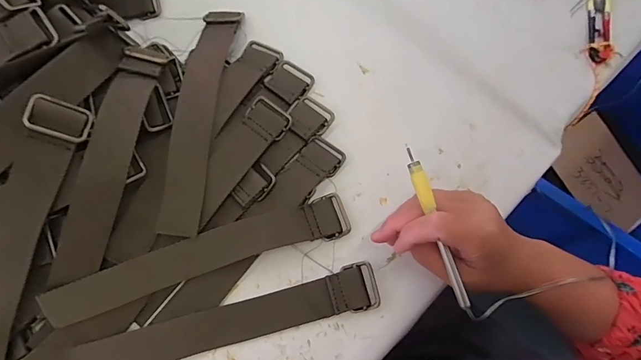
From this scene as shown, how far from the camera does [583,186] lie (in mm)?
1101

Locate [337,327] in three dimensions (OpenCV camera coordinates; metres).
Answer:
(0.015, 0.132, 0.356)

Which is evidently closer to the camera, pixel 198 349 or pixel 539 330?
pixel 198 349

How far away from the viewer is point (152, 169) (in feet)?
1.189

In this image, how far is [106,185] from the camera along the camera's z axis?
1.103 feet

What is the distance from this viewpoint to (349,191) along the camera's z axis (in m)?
0.402

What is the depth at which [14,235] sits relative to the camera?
12.81 inches

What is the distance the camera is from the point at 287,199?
0.386m

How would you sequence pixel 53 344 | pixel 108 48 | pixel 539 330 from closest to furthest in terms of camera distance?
pixel 53 344, pixel 108 48, pixel 539 330

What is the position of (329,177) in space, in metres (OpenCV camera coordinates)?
(0.009, -0.002, 0.406)

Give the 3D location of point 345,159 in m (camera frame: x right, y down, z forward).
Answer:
(0.025, -0.021, 0.411)

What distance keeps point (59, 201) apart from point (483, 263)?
0.343 m

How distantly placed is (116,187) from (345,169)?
0.690 ft

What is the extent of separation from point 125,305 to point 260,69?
26.5cm

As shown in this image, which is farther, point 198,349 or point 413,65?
point 413,65

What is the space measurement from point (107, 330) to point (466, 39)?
45.8 centimetres

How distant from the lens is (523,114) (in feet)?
1.404

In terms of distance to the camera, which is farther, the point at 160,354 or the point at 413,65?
the point at 413,65

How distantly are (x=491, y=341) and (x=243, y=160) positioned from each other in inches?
13.70

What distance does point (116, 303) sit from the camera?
0.350 m

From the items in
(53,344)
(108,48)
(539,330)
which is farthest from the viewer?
(539,330)

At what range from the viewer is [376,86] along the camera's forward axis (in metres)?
0.439

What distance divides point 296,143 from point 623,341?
0.333m
